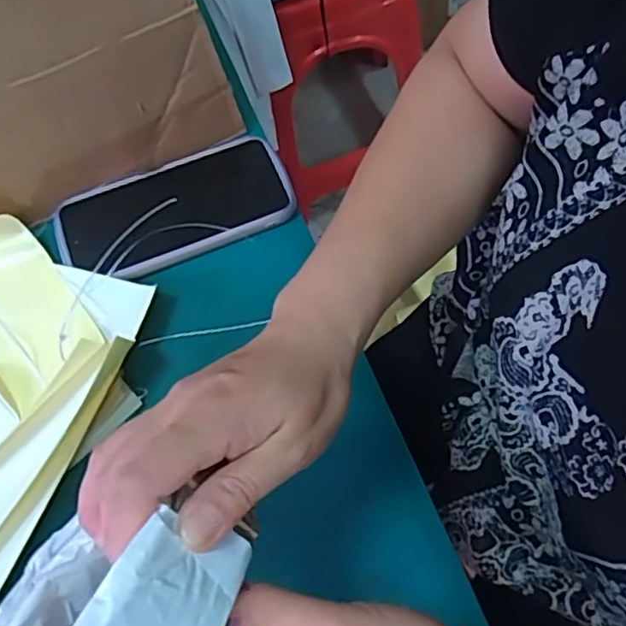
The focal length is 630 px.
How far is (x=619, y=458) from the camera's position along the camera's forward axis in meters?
0.239

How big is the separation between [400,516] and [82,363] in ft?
0.719

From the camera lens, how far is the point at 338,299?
0.298 m

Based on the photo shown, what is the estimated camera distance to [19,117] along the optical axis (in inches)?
17.51

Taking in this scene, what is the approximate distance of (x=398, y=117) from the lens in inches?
13.81

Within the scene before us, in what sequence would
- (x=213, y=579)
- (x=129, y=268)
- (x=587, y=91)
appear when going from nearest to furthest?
1. (x=587, y=91)
2. (x=213, y=579)
3. (x=129, y=268)

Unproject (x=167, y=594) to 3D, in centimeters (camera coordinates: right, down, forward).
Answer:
(-5.0, 9.8, 22.7)

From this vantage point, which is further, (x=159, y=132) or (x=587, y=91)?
(x=159, y=132)

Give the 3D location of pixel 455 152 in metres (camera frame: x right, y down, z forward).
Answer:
(0.079, -0.088, 0.339)

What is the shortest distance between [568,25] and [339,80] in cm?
137.6

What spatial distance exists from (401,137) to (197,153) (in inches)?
8.54

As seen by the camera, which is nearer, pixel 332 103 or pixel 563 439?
pixel 563 439

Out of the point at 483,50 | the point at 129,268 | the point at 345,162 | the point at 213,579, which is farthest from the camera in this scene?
the point at 345,162

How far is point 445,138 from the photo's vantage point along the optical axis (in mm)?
337

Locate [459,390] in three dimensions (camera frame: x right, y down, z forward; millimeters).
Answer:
(109, 57, 459)

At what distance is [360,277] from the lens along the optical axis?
305 millimetres

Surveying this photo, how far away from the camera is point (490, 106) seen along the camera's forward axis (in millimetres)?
342

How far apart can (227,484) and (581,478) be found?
146 mm

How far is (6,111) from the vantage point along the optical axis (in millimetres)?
439

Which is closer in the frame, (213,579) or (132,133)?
(213,579)

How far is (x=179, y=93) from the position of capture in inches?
18.82

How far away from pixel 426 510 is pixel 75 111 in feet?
1.177

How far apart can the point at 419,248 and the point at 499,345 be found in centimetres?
7.4
